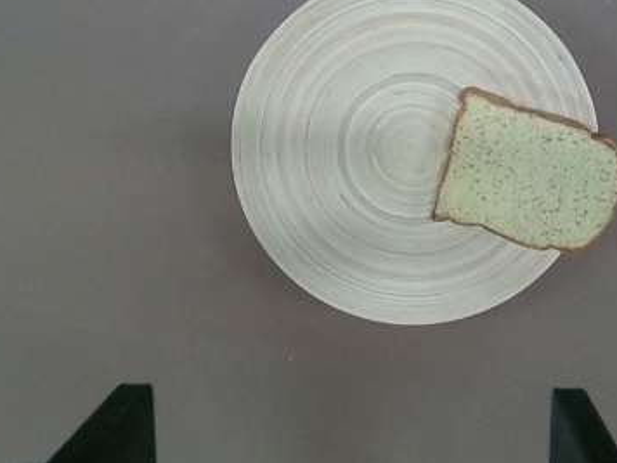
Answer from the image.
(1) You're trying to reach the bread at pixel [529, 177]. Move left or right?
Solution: right
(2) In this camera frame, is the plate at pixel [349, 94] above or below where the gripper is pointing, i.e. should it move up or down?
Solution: up
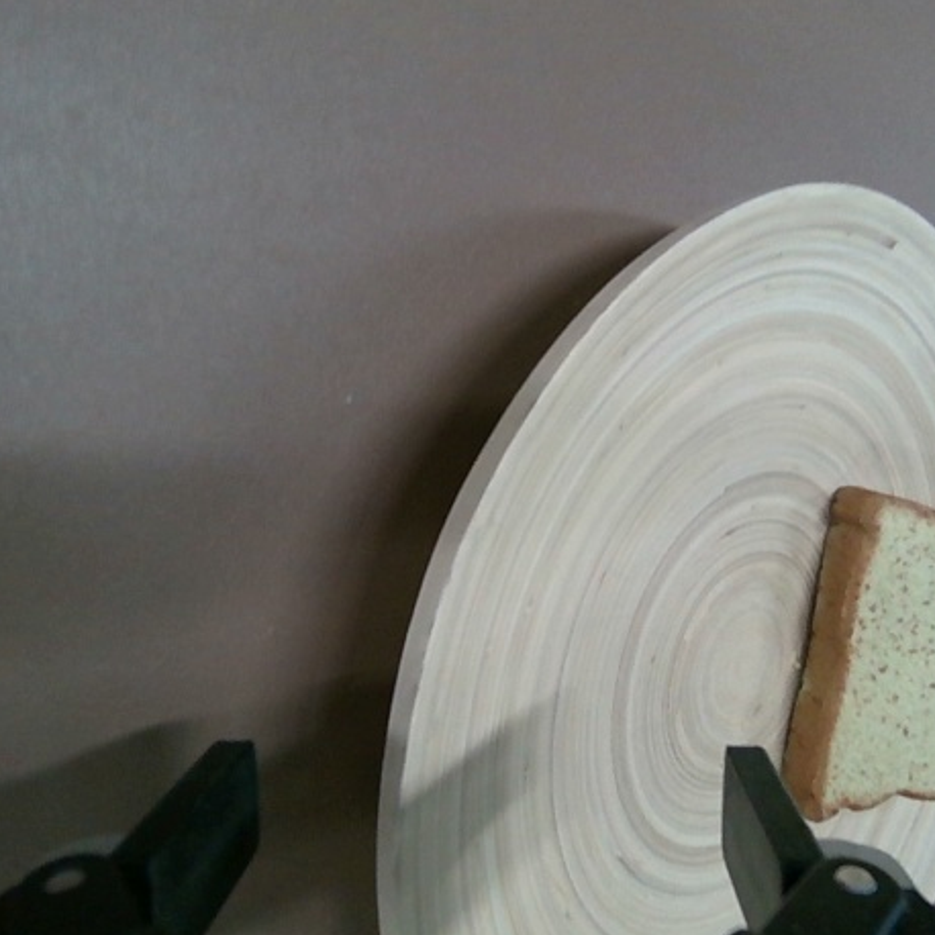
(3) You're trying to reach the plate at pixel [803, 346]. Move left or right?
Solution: right
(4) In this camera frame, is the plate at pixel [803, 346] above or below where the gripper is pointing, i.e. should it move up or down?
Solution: up
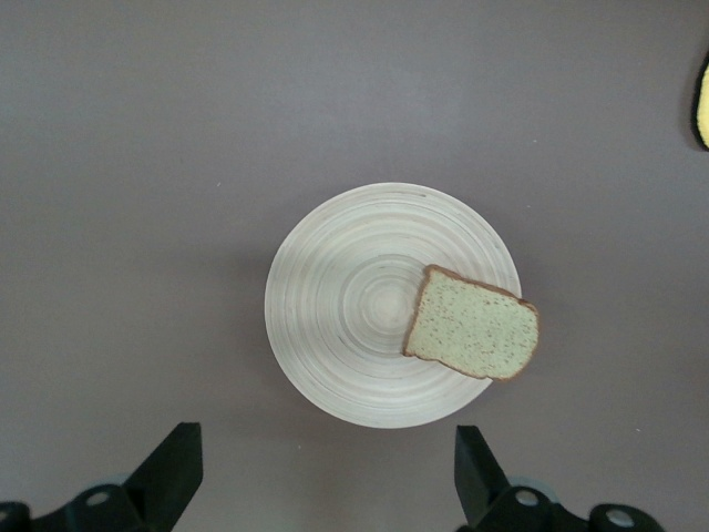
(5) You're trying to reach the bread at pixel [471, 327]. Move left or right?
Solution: right
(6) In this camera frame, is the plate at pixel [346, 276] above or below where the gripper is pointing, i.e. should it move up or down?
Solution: up
